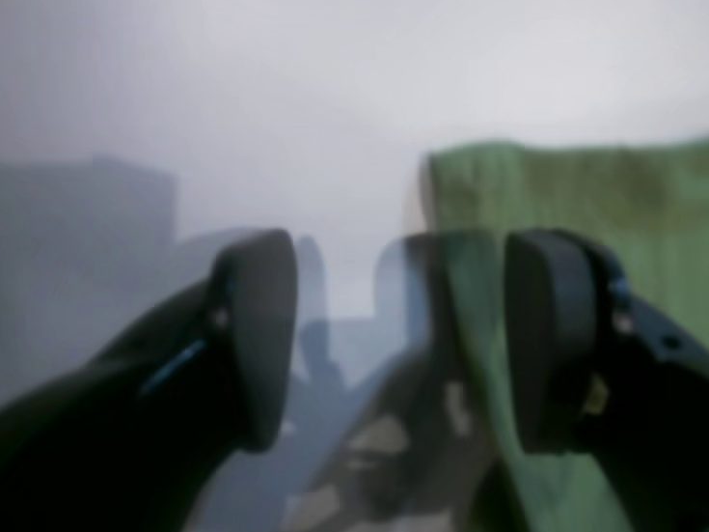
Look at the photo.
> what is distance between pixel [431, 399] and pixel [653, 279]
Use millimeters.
70
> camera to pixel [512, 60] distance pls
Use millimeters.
126
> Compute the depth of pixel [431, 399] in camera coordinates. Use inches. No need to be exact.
6
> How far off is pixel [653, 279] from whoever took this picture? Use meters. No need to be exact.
0.14
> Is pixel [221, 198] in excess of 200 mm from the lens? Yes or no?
no
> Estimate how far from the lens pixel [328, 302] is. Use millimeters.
138
